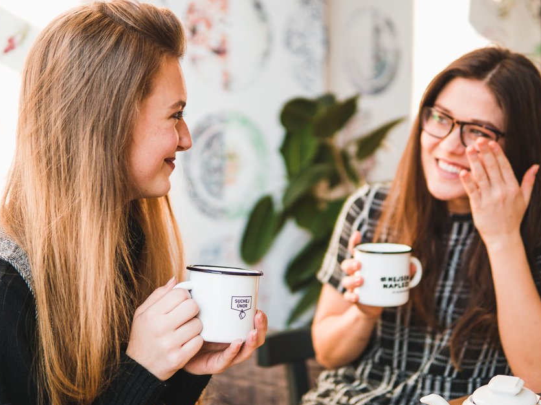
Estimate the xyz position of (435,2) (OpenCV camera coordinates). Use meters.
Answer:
(0.68, -0.83, 2.35)

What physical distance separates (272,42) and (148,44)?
1689 millimetres

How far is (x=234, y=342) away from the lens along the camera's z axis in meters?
0.79

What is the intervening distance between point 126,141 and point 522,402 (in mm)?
643

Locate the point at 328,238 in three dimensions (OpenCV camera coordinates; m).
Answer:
(0.25, 0.15, 2.44)

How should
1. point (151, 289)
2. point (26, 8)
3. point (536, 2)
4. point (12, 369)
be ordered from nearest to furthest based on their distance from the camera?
1. point (12, 369)
2. point (151, 289)
3. point (26, 8)
4. point (536, 2)

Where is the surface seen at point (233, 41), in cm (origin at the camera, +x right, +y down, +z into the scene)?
(-15, -66, 233)

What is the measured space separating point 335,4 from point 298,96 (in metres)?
0.55

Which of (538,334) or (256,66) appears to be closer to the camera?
(538,334)

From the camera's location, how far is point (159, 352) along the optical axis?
77 cm

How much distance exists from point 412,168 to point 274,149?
1246mm

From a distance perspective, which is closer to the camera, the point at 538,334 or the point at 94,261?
the point at 94,261

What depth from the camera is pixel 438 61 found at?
2.36m

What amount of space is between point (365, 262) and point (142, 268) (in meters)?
0.42

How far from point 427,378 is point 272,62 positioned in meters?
1.63

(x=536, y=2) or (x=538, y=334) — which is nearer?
(x=538, y=334)

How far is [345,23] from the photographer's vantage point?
275 centimetres

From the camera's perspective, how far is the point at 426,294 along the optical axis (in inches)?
51.2

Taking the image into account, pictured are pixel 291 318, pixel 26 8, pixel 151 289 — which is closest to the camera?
pixel 151 289

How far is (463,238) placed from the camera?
1.33 m

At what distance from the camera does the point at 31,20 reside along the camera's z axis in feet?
5.51

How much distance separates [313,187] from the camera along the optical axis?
2453 mm

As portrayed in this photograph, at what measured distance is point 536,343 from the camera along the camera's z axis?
112cm
